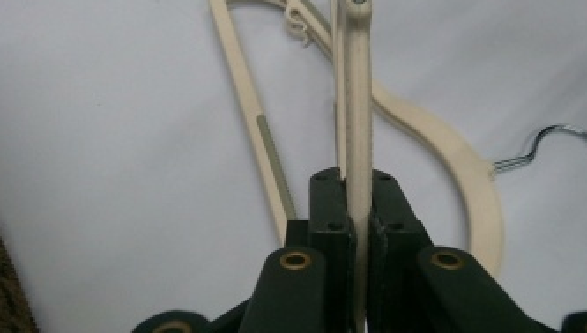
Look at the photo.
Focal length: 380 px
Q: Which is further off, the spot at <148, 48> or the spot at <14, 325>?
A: the spot at <148, 48>
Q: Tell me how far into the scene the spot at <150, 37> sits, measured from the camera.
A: It's 29.9 cm away.
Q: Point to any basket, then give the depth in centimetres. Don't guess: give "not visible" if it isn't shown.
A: not visible
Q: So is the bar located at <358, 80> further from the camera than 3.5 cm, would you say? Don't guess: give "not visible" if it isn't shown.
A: yes
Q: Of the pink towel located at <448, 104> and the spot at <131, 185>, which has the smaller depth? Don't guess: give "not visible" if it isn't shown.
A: not visible
